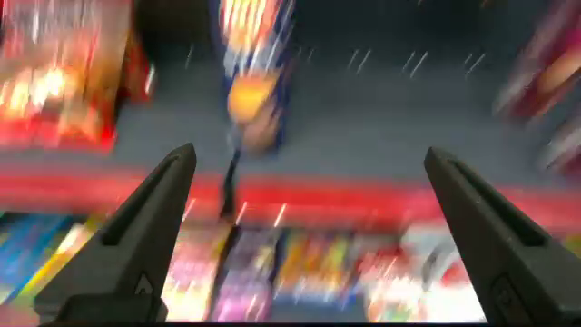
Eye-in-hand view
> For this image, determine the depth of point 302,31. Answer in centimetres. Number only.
49.7
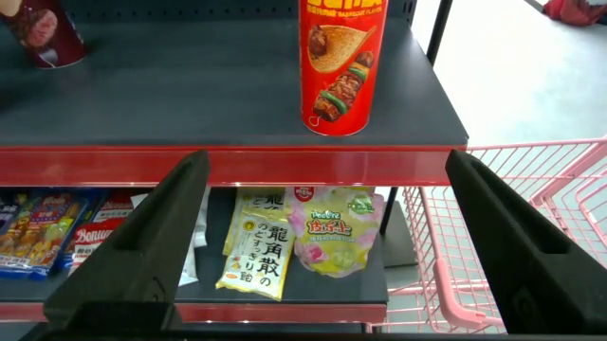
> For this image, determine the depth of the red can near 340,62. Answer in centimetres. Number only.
23.2
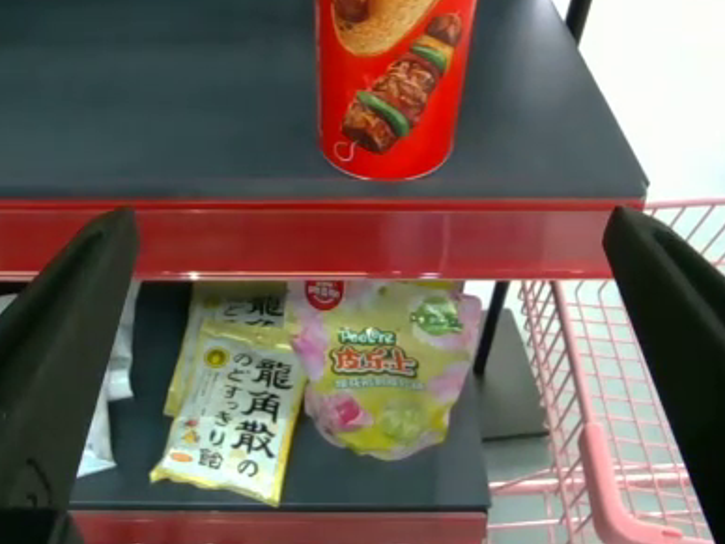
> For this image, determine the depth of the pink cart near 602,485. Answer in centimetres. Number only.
41.3
